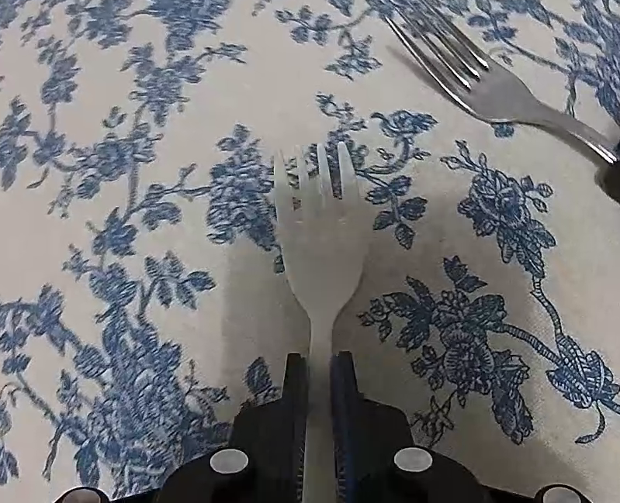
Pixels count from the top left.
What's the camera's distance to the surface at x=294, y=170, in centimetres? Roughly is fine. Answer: 16 cm
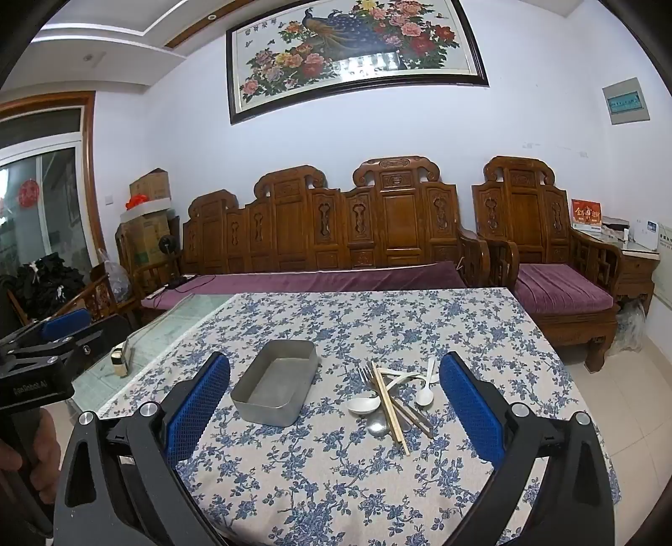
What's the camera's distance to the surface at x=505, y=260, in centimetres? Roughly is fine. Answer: 92 cm
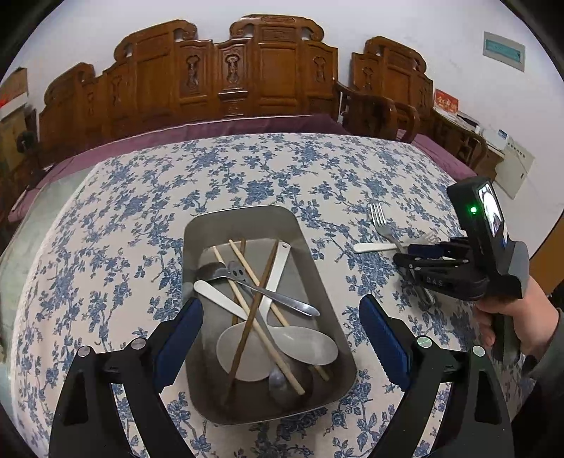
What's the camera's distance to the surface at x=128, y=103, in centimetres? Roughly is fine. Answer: 82 cm
